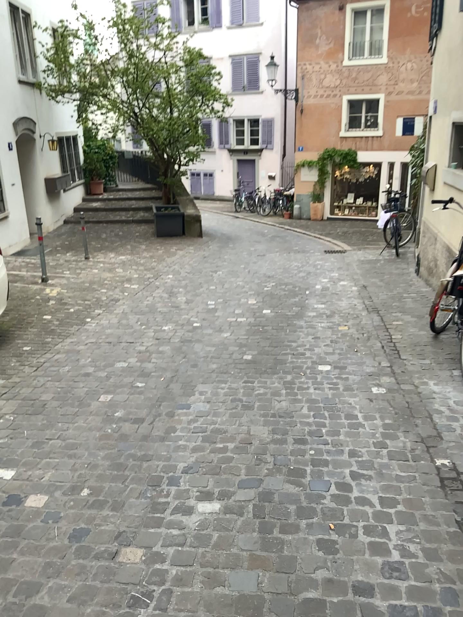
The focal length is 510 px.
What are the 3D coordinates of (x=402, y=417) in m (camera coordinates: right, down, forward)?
(1.02, 0.68, 3.04)

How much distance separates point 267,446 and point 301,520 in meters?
0.63

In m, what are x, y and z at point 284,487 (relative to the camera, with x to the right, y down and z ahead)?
(0.26, 0.87, 2.42)

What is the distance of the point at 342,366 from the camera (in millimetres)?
3846

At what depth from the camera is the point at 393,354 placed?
405 centimetres

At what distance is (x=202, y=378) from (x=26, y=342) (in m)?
1.85

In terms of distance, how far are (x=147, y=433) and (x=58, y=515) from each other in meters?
0.76

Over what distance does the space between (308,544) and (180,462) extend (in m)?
0.85

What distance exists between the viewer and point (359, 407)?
318cm

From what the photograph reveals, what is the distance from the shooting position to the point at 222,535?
2115 millimetres

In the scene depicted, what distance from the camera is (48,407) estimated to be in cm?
334

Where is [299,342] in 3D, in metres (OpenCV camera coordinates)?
(0.60, 0.35, 4.46)

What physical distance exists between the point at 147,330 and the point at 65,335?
75 centimetres

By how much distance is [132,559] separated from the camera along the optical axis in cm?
200

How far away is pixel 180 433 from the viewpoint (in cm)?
294

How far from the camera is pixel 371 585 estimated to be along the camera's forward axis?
6.03 feet

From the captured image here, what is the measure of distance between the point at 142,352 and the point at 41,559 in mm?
2355

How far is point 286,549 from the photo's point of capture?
2018 millimetres
